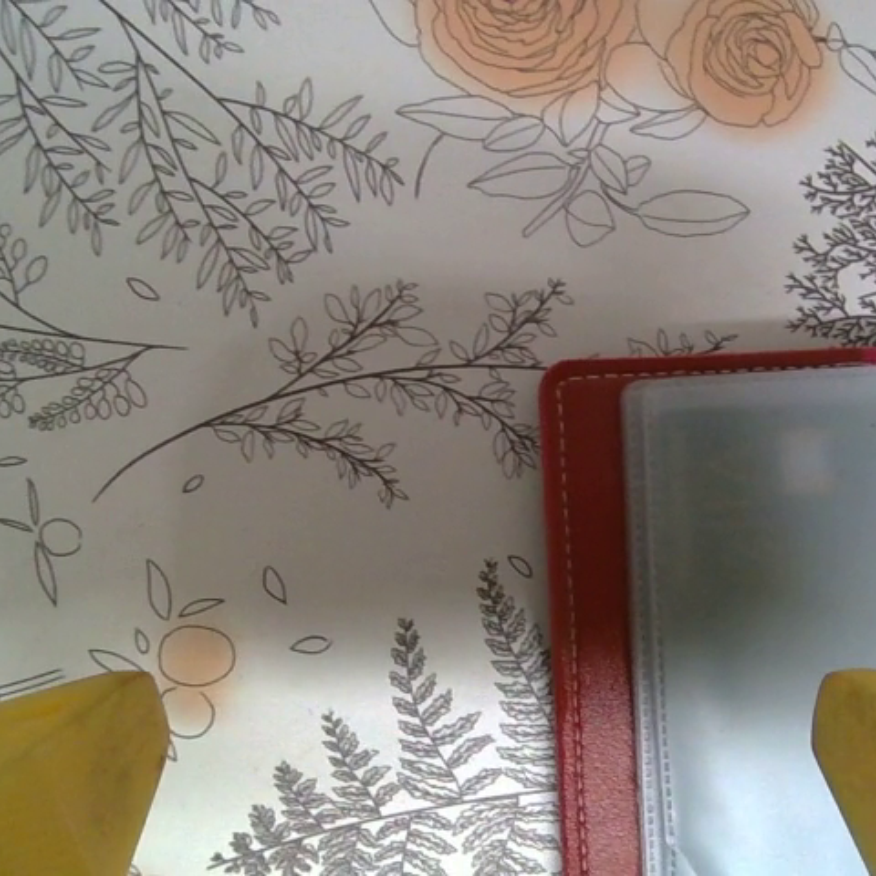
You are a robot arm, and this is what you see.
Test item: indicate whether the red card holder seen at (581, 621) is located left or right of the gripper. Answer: The red card holder seen at (581, 621)? right.
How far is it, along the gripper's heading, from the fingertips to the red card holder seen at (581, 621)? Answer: 3.1 centimeters ahead.
